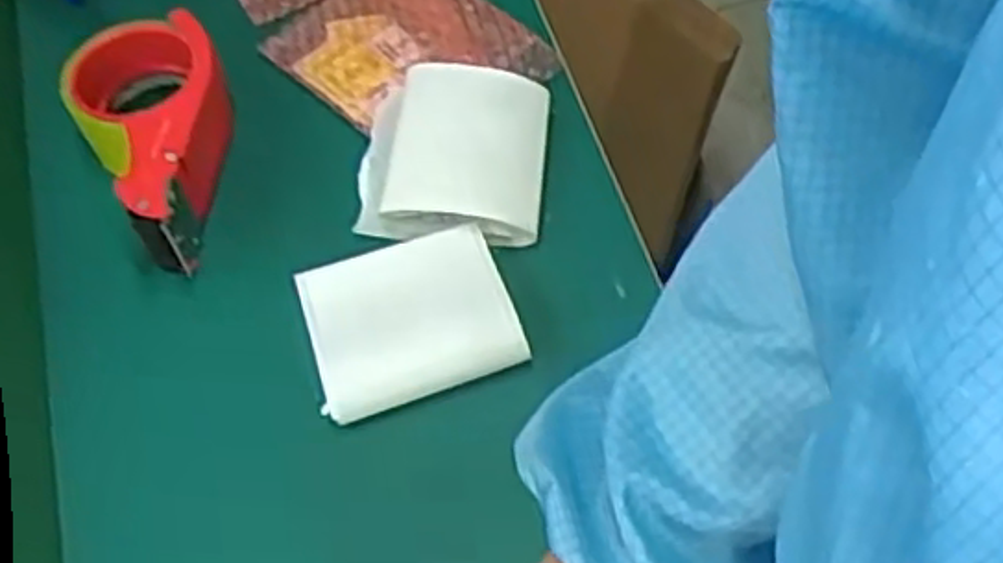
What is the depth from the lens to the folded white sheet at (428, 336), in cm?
65.9
